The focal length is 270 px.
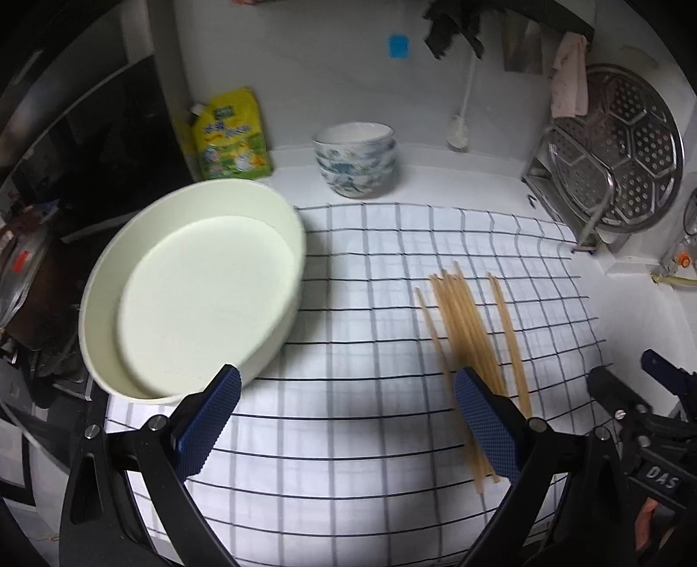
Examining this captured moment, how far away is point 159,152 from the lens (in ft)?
1.047

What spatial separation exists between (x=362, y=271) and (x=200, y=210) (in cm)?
25.1

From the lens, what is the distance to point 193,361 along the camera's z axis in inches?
9.19

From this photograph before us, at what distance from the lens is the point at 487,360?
256 mm

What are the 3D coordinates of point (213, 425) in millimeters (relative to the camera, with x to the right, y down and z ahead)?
(-48, 47, 78)

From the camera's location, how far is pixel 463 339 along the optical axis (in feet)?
0.891

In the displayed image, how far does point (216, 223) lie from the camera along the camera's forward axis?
340mm

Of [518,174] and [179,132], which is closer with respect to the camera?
[179,132]

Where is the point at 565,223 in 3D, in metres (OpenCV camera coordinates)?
(0.407, -0.129, 0.364)

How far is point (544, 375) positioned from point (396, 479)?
20.9 cm

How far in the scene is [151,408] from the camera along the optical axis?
0.713 feet

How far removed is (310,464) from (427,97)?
0.544 metres

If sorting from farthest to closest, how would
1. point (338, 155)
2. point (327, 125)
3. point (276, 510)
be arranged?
point (327, 125) → point (338, 155) → point (276, 510)

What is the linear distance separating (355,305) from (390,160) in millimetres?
217

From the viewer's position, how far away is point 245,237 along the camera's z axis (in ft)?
1.063

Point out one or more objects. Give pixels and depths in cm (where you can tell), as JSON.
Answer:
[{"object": "round cream-white container", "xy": [196, 292], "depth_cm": 27.9}, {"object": "yellow-green pouch", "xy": [231, 135], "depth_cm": 37.7}, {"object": "perforated steamer plate", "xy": [623, 148]}]

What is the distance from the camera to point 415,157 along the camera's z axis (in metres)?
0.453

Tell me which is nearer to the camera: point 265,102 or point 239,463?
point 239,463
